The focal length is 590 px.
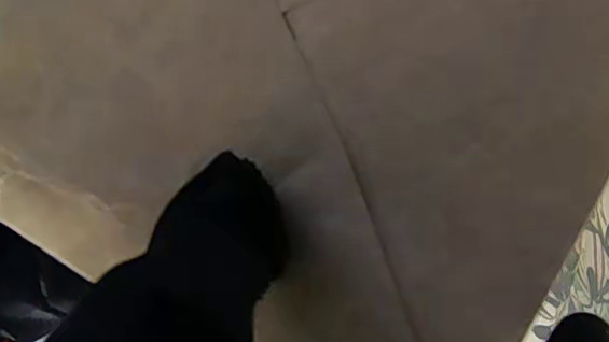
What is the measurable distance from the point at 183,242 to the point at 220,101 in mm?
54

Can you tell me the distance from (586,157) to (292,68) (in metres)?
0.059

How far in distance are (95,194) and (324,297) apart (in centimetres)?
6.5

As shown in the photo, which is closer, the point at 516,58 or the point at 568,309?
the point at 516,58

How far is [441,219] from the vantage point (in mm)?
106

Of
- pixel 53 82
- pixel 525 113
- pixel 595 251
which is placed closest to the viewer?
pixel 525 113

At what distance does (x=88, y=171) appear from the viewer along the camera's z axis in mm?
145

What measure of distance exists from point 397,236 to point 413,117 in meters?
0.022

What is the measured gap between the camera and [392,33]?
0.117 metres

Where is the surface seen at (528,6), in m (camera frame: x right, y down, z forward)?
(0.040, -0.029, 0.107)

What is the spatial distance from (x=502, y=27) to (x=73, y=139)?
0.333 ft

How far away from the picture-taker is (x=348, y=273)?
110 mm

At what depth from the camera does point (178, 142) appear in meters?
0.134

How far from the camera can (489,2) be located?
110 mm

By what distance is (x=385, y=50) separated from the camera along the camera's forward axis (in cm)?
11.7

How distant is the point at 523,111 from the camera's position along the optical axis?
104 mm

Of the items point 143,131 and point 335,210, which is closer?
point 335,210

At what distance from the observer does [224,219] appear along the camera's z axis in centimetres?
9.0

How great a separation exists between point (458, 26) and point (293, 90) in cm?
3.4

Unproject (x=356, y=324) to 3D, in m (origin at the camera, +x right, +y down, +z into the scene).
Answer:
(0.010, 0.029, 0.108)

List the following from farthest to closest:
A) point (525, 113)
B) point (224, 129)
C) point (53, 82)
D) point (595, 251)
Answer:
point (595, 251) → point (53, 82) → point (224, 129) → point (525, 113)

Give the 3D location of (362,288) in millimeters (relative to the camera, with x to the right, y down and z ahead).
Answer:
(11, 22, 109)
